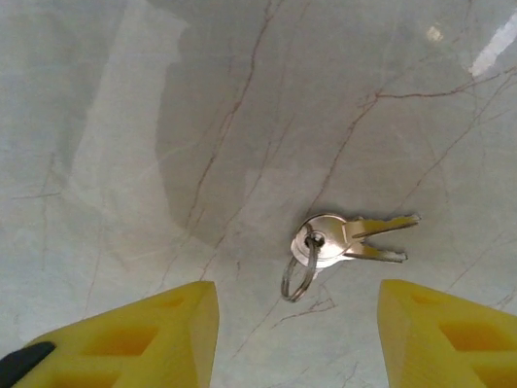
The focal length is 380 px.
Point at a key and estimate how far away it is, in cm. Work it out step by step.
Location: (328, 239)
Edges: (290, 264), (418, 216)
Size in pixels = sqrt((418 - 290)^2 + (264 - 216)^2) = 137 px
Actual size: about 3.6 cm
Depth = focal length * actual size / size in pixels = 380 * 3.6 / 137 = 10.0 cm
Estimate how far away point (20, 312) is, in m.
0.112
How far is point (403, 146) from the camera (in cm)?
8.4
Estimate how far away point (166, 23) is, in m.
0.071
